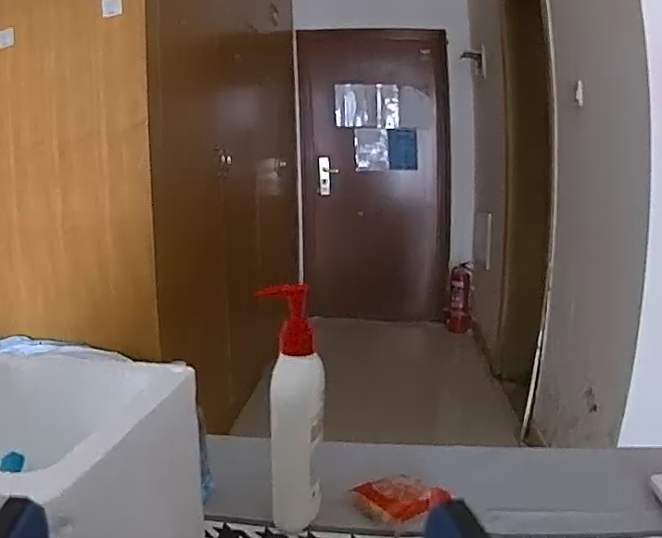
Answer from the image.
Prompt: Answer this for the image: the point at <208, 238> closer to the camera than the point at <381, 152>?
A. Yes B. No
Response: A.

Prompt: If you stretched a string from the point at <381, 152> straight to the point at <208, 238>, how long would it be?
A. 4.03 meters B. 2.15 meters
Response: B.

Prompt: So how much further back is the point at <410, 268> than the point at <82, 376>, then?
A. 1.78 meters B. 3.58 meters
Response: B.

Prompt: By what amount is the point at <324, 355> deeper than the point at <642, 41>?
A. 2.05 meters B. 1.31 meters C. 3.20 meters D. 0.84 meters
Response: A.

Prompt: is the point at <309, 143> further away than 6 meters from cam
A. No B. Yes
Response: A.

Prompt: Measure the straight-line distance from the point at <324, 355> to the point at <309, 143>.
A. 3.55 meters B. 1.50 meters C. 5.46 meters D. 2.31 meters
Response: B.

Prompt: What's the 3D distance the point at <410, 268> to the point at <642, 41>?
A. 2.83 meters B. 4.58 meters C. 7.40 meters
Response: A.

